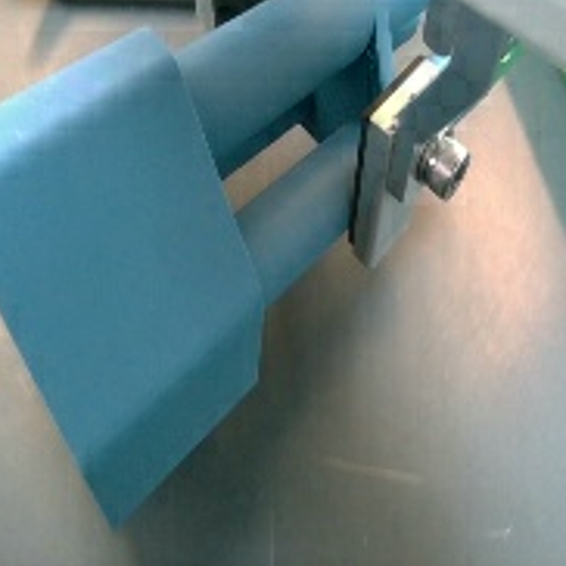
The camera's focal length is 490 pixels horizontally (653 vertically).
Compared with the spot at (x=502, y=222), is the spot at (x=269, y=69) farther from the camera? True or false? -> false
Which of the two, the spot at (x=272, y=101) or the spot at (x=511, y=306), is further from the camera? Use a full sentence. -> Comparing the spot at (x=272, y=101) with the spot at (x=511, y=306), the object at greater depth is the spot at (x=511, y=306).
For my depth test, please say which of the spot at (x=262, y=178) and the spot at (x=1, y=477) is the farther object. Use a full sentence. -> Of the spot at (x=262, y=178) and the spot at (x=1, y=477), the more remote from the camera is the spot at (x=262, y=178).
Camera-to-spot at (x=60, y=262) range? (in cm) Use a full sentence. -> Judging by eye, the spot at (x=60, y=262) is 8.9 cm from the camera.
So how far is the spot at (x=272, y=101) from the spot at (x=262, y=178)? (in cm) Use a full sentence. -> Taking depth into account, the spot at (x=272, y=101) and the spot at (x=262, y=178) are 7.4 cm apart.
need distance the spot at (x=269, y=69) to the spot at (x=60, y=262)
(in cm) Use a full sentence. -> The spot at (x=269, y=69) and the spot at (x=60, y=262) sit about 6.2 cm from each other.
